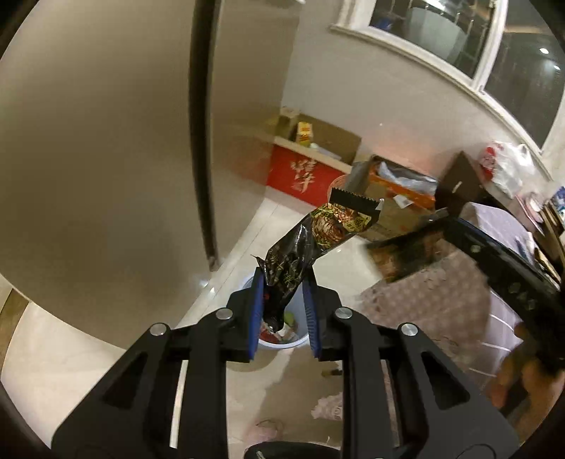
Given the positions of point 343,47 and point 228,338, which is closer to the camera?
point 228,338

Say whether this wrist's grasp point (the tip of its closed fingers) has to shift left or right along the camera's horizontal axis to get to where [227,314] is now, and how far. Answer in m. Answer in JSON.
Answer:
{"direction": "left", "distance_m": 0.022}

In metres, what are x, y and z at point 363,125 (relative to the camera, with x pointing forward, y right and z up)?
(1.034, 0.422, 0.488)

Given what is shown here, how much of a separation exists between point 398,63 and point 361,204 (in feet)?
3.549

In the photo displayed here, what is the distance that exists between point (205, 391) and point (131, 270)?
430mm

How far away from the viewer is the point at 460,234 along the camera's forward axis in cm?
12.1

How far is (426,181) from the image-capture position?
88.4 cm

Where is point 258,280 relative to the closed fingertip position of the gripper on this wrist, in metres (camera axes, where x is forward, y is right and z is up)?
(-0.027, -0.012, 0.004)

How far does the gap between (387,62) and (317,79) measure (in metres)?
0.381

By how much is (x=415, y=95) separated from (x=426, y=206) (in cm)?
55.4

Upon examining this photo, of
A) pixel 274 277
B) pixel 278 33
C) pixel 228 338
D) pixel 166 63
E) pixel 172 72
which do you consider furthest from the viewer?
pixel 278 33

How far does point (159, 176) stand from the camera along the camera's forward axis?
34.2 centimetres

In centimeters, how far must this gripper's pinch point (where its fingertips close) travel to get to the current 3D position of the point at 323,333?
6.3

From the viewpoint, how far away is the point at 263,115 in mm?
664

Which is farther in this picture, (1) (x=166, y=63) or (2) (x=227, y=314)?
(1) (x=166, y=63)

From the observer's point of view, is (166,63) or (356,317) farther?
(166,63)

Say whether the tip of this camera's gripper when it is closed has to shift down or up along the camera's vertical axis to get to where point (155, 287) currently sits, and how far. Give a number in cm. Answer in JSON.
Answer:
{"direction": "down", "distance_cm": 14.4}

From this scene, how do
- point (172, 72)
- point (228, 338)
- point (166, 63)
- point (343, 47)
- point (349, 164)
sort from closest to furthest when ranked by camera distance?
1. point (228, 338)
2. point (166, 63)
3. point (172, 72)
4. point (343, 47)
5. point (349, 164)

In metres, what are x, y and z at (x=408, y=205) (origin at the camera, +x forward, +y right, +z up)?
(0.908, 0.583, 0.057)

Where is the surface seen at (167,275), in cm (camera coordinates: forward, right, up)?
(50.7, -31.1, -15.5)

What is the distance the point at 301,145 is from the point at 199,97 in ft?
2.303

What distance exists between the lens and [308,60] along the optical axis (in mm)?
912

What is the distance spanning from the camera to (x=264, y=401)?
1.808 feet

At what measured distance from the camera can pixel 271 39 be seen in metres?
0.436

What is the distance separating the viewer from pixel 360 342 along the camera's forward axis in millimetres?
60

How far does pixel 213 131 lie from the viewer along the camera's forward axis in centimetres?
44.0

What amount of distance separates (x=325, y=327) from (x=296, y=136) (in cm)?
110.8
